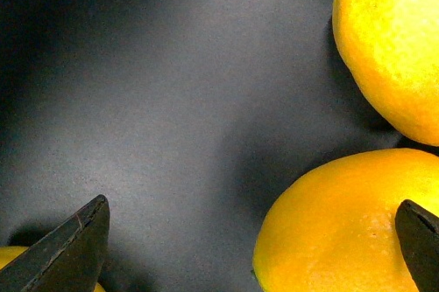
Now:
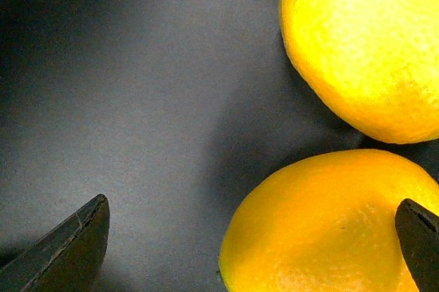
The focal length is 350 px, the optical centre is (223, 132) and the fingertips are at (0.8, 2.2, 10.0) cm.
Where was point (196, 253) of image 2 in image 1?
[222, 243]
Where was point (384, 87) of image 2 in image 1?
[435, 84]
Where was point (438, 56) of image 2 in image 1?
out of view
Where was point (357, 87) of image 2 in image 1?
[408, 81]
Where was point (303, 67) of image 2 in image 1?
[354, 57]
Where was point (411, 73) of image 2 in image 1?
out of view
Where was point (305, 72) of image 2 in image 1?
[355, 61]
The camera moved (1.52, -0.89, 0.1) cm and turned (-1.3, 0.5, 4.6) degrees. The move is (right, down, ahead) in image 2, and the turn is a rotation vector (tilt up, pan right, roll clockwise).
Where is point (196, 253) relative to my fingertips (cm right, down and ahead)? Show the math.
Match in image 1: (222, 243)
Lens distortion: small
Corrected for the turn = (222, 243) rotated by (1.3, -0.5, -4.6) degrees = (227, 234)
Parallax in x = 227 - 196 = 31 px
Pixels from centre = 227 - 223 = 4 px
Depth = (focal length * move right - pixels from centre * move ahead) / parallax = (350 * 1.52 - 4 * 0.1) / 31 = (532 - 0.4) / 31 = 531.6 / 31 = 17.1 cm
Right of the camera = (x - centre x) * depth / focal length = (196 - 223) * 17.1 / 350 = -1.3 cm
Down from the camera = (y - centre y) * depth / focal length = (253 - 132) * 17.1 / 350 = 5.9 cm
Offset = (right, down, depth) - fingertips = (-1.3, 5.9, 17.1) - (0.8, 2.2, 10.0) = (-2.1, 3.7, 7.1) cm
Would the fingertips close on that exact spot? no
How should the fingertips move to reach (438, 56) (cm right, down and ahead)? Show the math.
Match in image 1: out of view, so can't triangulate
Depth ~ 10.5 cm
Right of the camera = (x - centre x) * depth / focal length = (438 - 223) * 10.5 / 350 = 6.5 cm
Down from the camera = (y - centre y) * depth / focal length = (56 - 132) * 10.5 / 350 = -2.3 cm
Offset = (right, down, depth) - fingertips = (6.5, -2.3, 10.5) - (0.8, 2.2, 10.0) = (5.7, -4.5, 0.5) cm
Would the fingertips close on that exact spot? no
